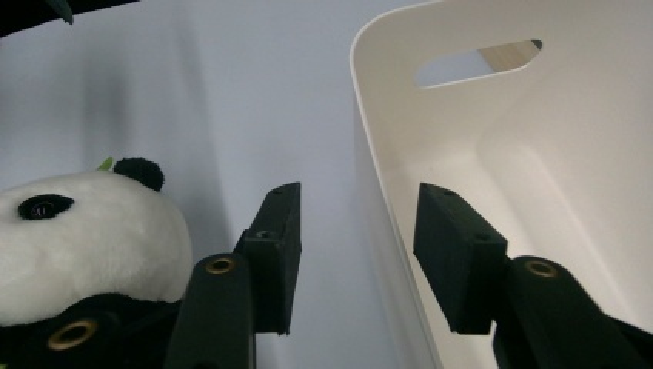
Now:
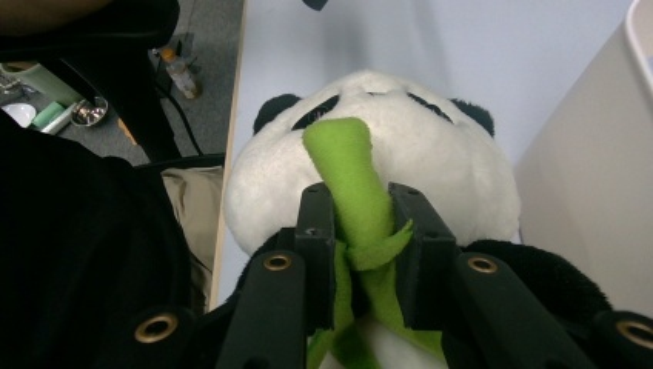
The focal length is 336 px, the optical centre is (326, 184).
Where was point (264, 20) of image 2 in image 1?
[17, 90]
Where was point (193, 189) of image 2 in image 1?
out of view
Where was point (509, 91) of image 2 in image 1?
[255, 122]
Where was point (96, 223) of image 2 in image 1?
out of view
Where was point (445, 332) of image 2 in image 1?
on the gripper
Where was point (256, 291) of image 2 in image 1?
on the gripper
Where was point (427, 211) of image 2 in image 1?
on the gripper
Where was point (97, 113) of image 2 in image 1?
out of view
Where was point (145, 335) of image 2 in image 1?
on the gripper
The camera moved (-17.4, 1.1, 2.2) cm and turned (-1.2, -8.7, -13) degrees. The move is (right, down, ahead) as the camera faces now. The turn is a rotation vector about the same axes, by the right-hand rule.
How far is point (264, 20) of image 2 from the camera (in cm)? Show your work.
In image 1: (17, 90)
Lens distortion: small
With the camera's turn undone = (17, 90) rotated by (1.2, 8.7, 13) degrees = (124, 38)
Parallax in x = 124 - 264 = -140 px
Pixels from centre = 124 - 326 = -202 px
Depth = (focal length * move right - pixels from centre * move ahead) / parallax = (336 * (-17.4) - (-202) * 2.2) / (-140) = (-5846.4 - (-444.4)) / (-140) = -5402 / (-140) = 38.6 cm
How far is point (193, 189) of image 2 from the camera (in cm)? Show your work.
In image 1: out of view, so can't triangulate
Depth: about 39.2 cm
